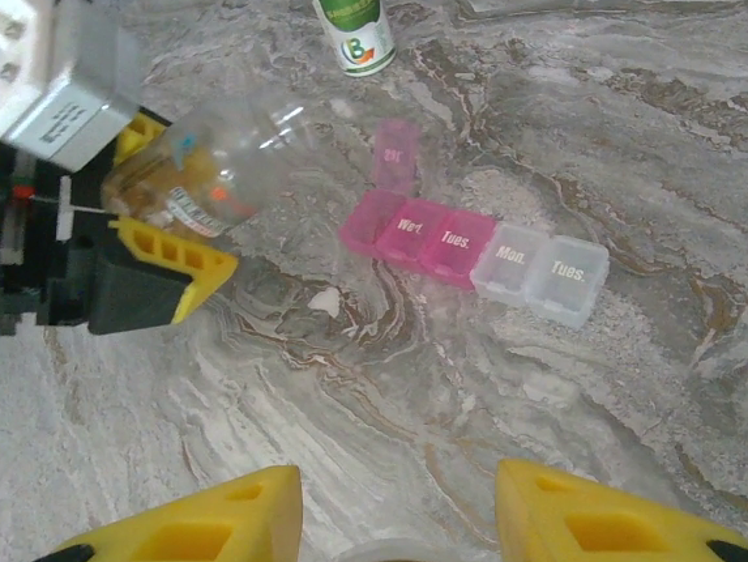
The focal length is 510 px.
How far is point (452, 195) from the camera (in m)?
0.315
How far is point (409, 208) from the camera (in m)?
0.287
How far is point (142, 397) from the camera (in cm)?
29.8
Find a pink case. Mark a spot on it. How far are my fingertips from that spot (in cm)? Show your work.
Where the fingertips would meet: at (397, 487), depth ≈ 9.3 cm
Pink case: at (452, 251), depth ≈ 26.4 cm
Forward = object depth - fingertip depth = 26.4 - 9.3 = 17.1 cm
Right of the fingertips ≈ 3.0 cm
Down from the fingertips ≈ -5.8 cm
Total distance = √(forward² + right² + down²) = √(17.1² + 3.0² + (-5.8)²) = 18.3 cm
